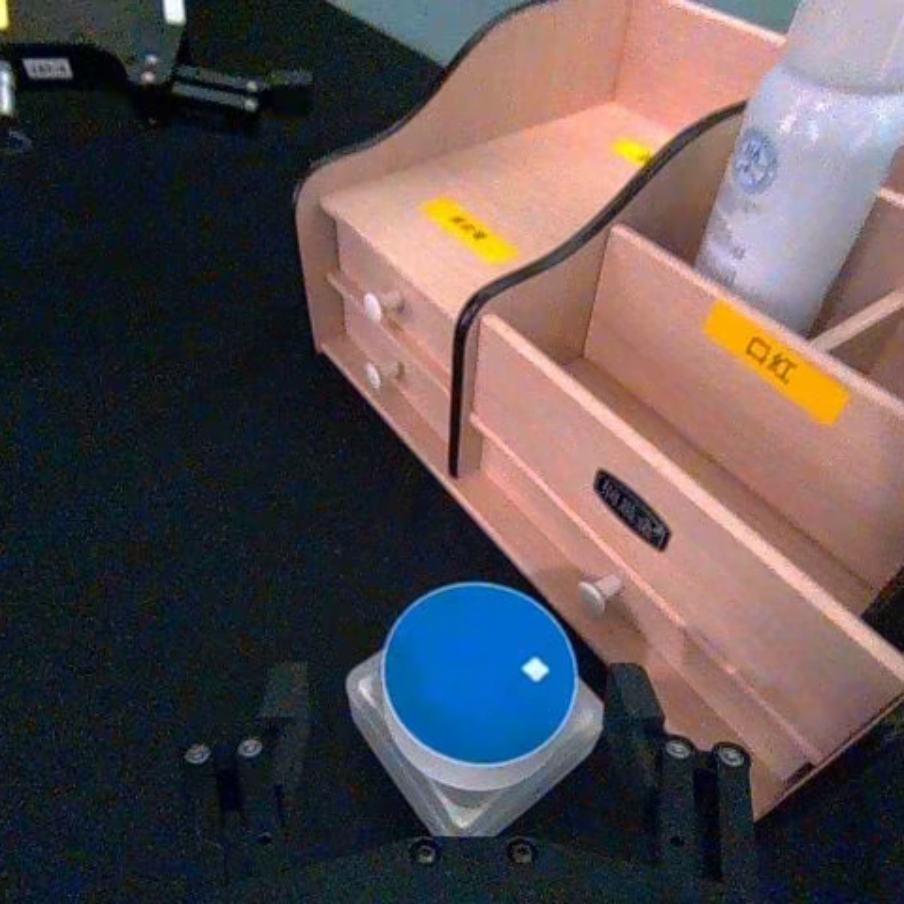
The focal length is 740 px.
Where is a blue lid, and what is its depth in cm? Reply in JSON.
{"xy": [479, 669], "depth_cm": 20.2}
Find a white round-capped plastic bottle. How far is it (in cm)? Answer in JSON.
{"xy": [827, 123], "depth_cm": 19.8}
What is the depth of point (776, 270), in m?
0.230
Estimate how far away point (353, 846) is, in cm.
22.3
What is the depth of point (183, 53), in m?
0.322
